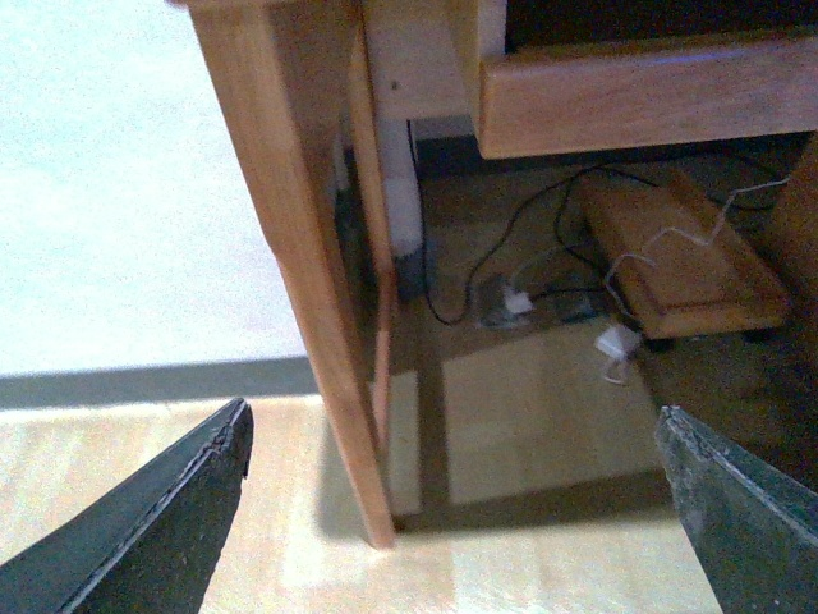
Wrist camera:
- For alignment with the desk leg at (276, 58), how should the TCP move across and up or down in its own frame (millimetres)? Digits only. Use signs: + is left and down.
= [71, -54]
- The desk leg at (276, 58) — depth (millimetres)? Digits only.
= 241
